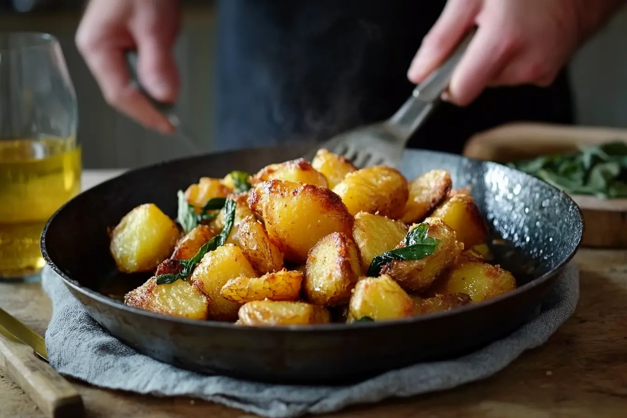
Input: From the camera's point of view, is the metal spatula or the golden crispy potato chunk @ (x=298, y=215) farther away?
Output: The metal spatula sits farther back.
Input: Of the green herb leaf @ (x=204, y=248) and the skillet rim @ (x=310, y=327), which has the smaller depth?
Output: The skillet rim is nearer the lens.
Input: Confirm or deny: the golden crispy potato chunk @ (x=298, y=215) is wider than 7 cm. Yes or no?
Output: No
